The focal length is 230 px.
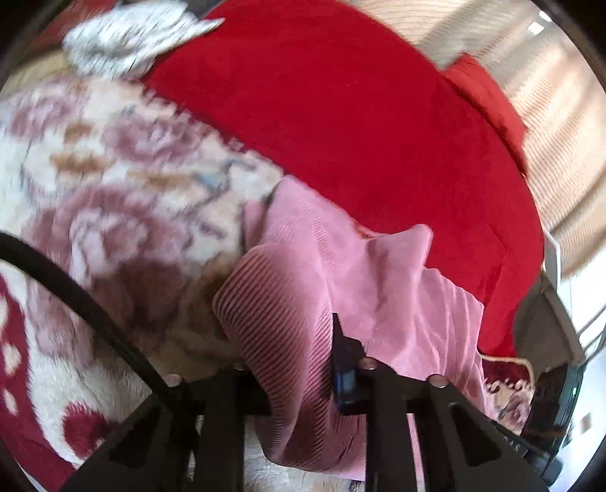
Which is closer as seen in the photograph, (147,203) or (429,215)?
(147,203)

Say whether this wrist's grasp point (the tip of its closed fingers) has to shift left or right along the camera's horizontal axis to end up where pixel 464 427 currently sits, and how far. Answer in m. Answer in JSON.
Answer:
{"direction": "right", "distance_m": 0.052}

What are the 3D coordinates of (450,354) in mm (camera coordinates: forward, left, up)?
(171, -139, -88)

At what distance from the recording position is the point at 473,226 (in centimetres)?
43.5

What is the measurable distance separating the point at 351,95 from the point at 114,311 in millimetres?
474

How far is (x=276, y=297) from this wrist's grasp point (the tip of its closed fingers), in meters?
0.055

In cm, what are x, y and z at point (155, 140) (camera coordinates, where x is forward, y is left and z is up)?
(16.9, 14.0, 11.5)

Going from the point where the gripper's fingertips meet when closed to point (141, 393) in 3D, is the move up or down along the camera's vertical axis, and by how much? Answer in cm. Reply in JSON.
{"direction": "down", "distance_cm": 2.2}

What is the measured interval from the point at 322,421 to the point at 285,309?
51 millimetres

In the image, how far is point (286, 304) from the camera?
8.0 centimetres

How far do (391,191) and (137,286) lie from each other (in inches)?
16.40

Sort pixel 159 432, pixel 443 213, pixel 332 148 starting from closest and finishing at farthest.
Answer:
pixel 159 432, pixel 332 148, pixel 443 213

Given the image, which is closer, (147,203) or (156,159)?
(147,203)

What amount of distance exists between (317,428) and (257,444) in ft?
0.130

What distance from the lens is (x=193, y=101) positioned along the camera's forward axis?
0.302 meters

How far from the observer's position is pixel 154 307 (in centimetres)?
9.4

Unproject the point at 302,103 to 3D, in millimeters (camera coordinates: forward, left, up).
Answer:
(346, -2, 280)

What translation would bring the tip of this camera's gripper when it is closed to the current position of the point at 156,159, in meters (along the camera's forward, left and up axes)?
(0.024, 0.123, 0.120)

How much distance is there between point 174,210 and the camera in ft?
0.434

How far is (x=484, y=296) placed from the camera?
18.23 inches

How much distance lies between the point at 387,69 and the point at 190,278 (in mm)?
544

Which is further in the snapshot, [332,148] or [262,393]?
[332,148]

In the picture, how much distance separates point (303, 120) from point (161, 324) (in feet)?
1.254

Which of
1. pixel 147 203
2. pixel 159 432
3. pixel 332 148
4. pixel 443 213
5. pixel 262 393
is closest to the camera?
pixel 159 432

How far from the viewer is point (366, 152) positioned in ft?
1.243

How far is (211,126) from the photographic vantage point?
25.0 centimetres

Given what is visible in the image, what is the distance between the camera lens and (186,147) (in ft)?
0.620
